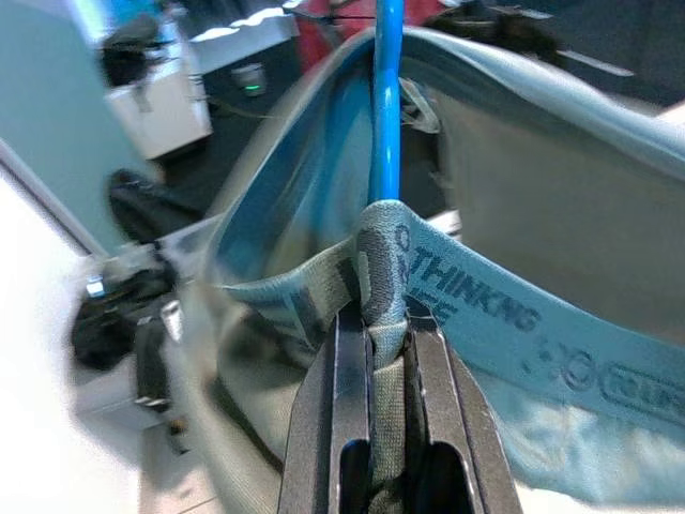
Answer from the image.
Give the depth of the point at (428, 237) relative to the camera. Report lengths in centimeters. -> 10.2 cm
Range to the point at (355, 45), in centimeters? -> 11.6 cm
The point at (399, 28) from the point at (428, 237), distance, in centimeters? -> 5.2 cm
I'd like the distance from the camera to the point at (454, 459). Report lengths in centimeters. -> 6.7 cm
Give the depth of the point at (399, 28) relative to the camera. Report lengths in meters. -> 0.107 m
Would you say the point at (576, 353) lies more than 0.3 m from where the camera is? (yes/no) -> no
